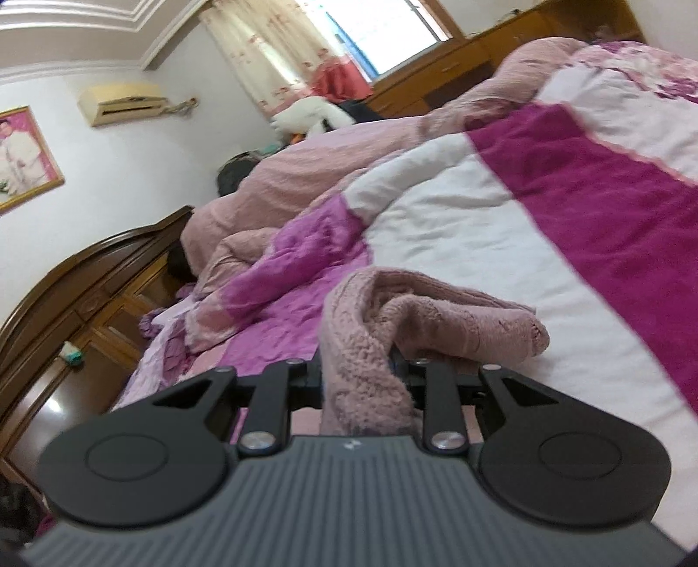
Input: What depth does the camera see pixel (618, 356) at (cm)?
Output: 17.2 cm
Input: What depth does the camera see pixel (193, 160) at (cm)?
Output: 237.5 cm
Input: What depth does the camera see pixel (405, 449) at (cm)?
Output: 5.4 cm
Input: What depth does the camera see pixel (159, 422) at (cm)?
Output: 5.5 cm
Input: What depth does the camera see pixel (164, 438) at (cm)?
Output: 5.0 cm
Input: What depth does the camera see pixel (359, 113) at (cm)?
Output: 203.3 cm
